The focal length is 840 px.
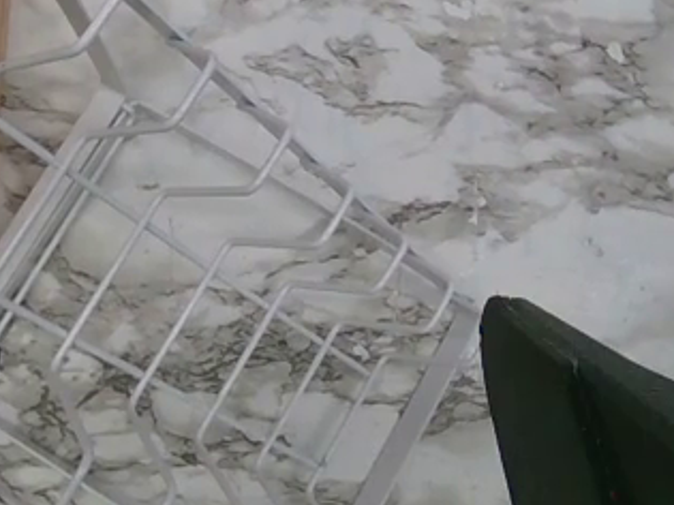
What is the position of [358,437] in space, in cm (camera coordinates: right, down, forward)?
(0.9, 8.6, 39.8)

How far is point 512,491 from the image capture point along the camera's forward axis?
13.6 cm

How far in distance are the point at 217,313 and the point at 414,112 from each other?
13.9 cm

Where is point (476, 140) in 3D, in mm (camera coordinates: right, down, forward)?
(69, -56, 423)

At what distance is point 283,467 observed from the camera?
39.1 cm

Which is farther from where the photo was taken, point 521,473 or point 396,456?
point 396,456

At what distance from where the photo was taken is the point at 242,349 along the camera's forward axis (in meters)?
0.393

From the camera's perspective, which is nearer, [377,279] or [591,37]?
[377,279]

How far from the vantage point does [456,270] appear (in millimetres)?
414

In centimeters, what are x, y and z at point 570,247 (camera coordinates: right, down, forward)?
(11.5, -0.3, 42.5)

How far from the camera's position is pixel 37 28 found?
0.393 meters

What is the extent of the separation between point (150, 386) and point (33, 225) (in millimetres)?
91

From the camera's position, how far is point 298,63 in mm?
412

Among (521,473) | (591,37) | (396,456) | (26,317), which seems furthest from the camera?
(591,37)

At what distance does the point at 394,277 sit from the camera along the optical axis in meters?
0.409

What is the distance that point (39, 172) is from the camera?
38.6cm

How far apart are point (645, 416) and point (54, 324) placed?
13.07 inches

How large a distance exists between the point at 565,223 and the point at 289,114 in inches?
5.81

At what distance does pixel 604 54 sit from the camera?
43.9 centimetres

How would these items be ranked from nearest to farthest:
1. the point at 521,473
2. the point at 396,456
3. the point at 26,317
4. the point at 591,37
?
the point at 521,473
the point at 26,317
the point at 396,456
the point at 591,37

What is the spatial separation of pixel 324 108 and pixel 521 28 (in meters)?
0.112

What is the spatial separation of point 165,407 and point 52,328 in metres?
0.063

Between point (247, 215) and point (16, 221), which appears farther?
point (247, 215)
